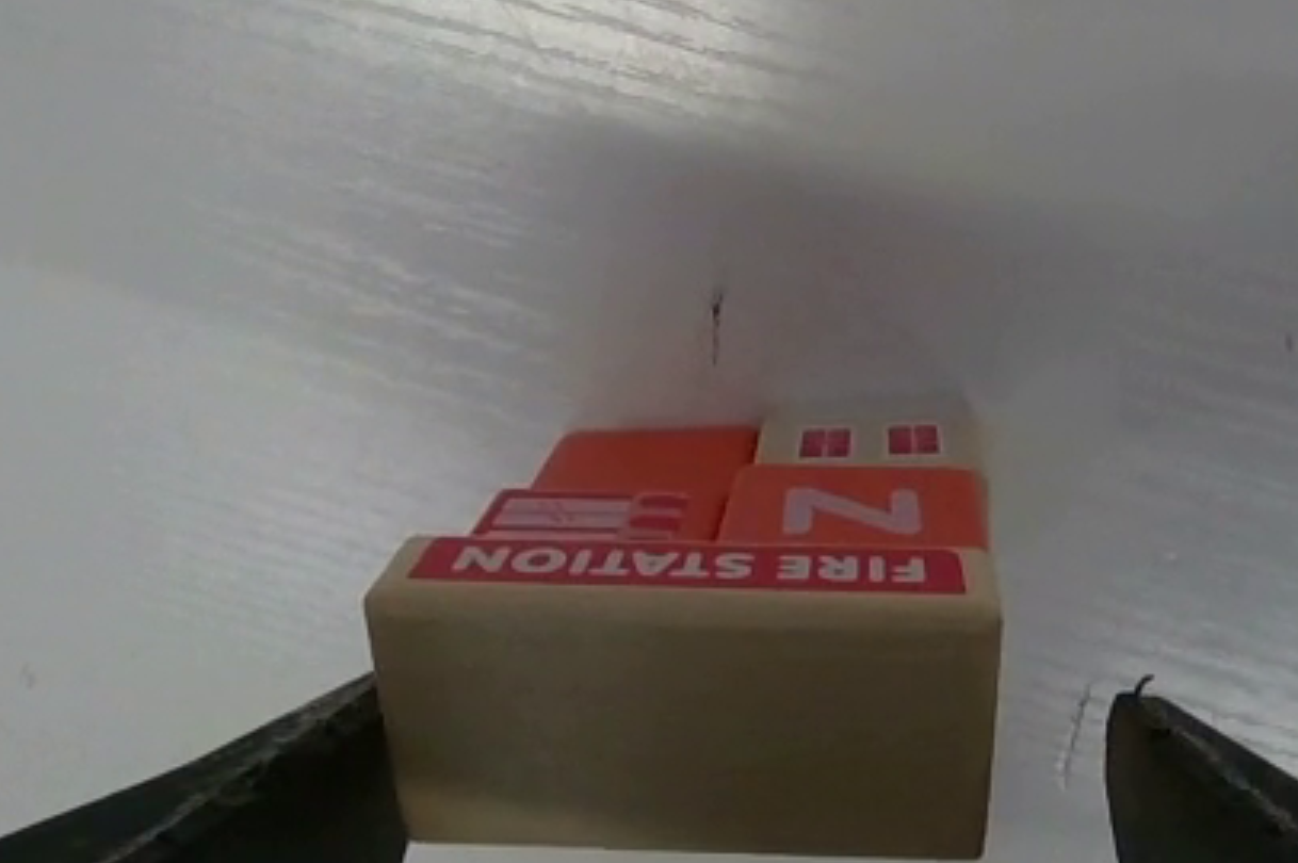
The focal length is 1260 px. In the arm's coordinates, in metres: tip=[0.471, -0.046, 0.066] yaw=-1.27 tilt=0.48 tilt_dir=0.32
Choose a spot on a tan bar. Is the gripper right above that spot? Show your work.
Tan bar: pixel (688, 720)
Where the gripper would land: (757, 711)
Gap right in the picture: about -0.005 m
Gap up in the picture: about 0.015 m
Picture right, in the arm's axes = (cos(yaw), sin(yaw)) = (cos(-1.27), sin(-1.27)) = (0.296, -0.955)
Picture up, in the arm's axes = (-sin(yaw), cos(yaw)) = (0.955, 0.296)
Move = gap right * picture right + gap up * picture up = -0.005 * (0.296, -0.955) + 0.015 * (0.955, 0.296) = (0.013, 0.009) m
Target = tip + move = (0.471, -0.046) + (0.013, 0.009) = (0.484, -0.037) m
Length of the move = sqrt(0.013^2 + 0.009^2) = 0.016 m
Lined up (within 0.02 m)? 0.016 < 0.02, so yes
